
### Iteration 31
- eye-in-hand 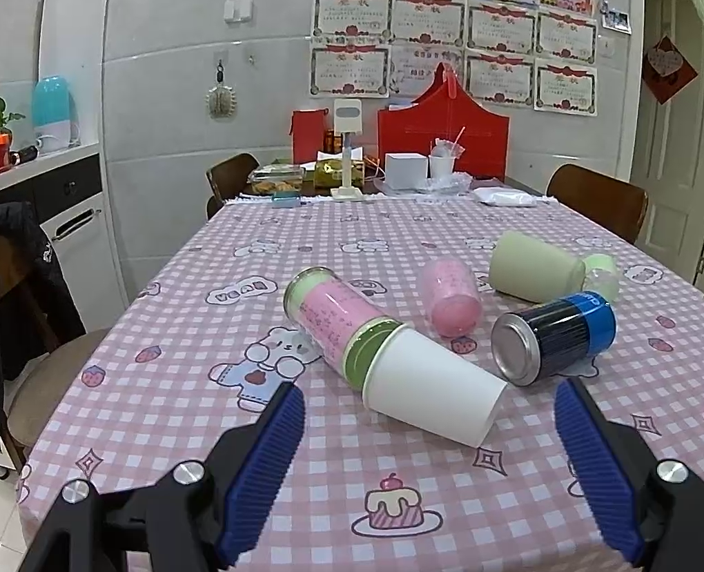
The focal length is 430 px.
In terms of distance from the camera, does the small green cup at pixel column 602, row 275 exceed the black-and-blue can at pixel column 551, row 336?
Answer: Yes
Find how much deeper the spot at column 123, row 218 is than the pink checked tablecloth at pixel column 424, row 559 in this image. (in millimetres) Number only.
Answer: 1324
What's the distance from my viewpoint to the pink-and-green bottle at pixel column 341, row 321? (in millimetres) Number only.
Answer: 347
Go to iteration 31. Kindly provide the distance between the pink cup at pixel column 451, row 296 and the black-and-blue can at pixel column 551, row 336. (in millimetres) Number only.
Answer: 115

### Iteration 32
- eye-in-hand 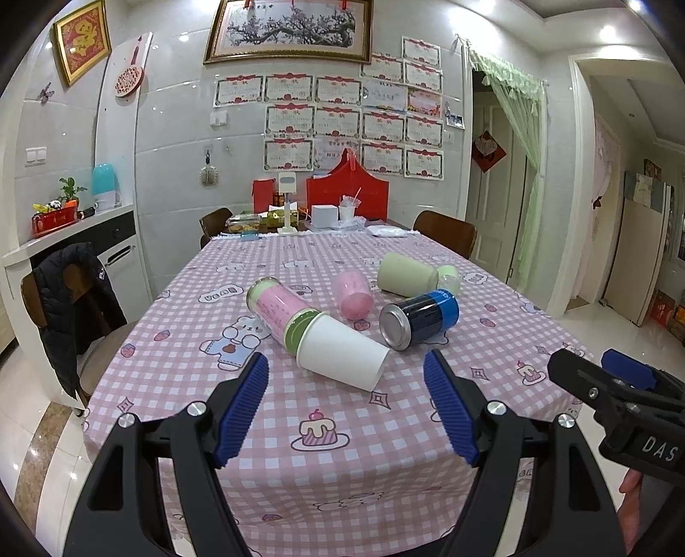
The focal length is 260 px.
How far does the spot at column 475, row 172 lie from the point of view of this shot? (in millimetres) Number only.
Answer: 2207
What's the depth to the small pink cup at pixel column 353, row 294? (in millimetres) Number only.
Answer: 408
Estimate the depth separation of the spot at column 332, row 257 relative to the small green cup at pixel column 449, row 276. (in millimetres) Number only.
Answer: 232

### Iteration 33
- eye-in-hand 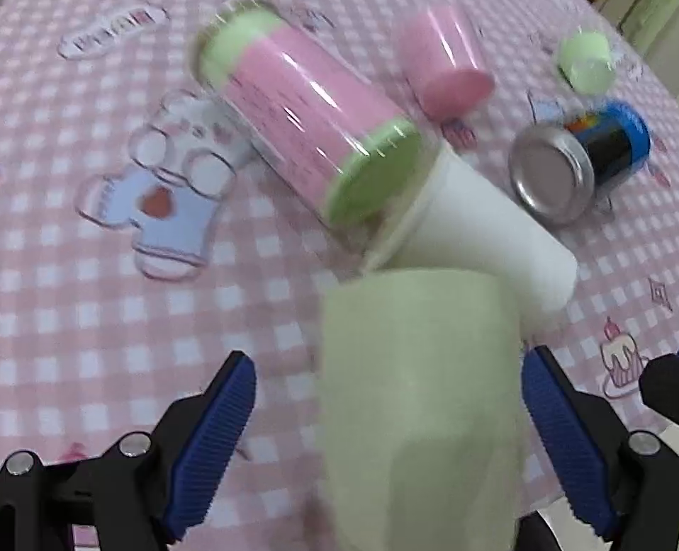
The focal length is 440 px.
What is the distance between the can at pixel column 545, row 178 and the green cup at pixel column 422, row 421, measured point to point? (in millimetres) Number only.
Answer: 188
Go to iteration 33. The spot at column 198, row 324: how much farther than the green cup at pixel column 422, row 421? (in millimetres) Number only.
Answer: 74
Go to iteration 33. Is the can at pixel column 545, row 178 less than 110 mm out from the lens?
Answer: No
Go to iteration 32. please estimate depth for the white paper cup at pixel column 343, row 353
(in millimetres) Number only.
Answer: 271
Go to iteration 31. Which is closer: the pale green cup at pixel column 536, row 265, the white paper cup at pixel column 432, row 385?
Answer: white paper cup
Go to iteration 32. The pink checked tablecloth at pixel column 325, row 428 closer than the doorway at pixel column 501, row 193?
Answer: Yes
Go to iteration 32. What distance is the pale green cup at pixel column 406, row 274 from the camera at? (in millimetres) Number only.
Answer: 480
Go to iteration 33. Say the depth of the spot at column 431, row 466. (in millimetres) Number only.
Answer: 120
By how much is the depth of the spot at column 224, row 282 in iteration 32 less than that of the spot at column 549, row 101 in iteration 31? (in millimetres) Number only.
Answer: 850
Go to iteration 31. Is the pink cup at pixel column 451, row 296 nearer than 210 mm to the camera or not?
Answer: No
